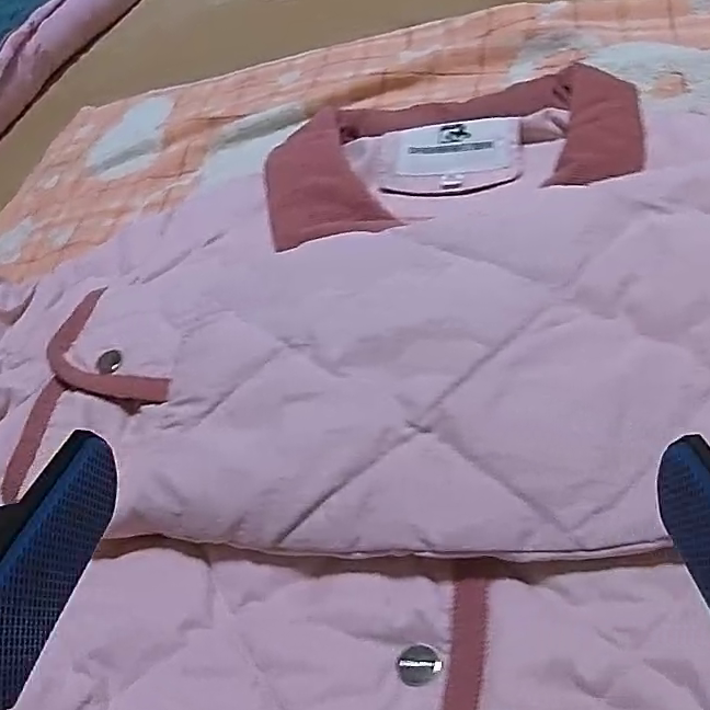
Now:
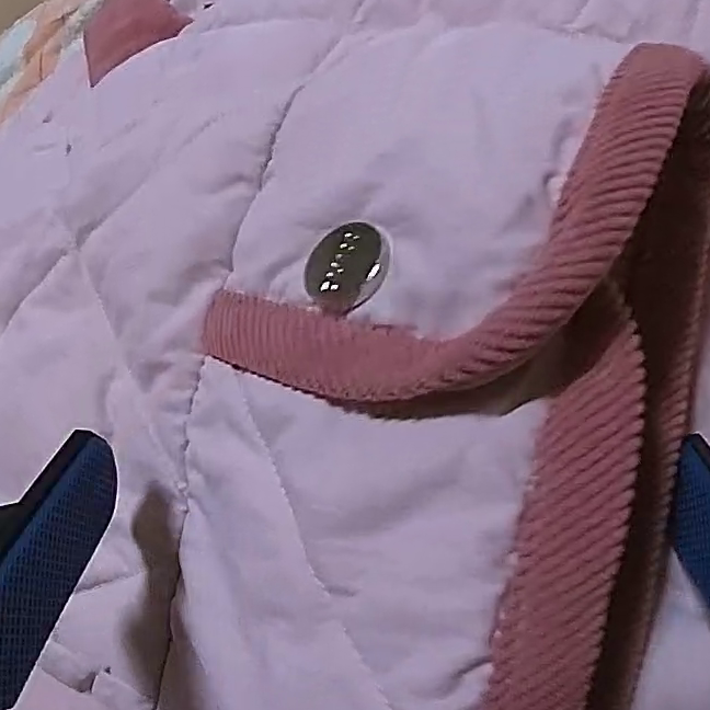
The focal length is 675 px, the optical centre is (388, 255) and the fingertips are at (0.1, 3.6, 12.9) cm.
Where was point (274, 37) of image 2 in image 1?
[494, 282]
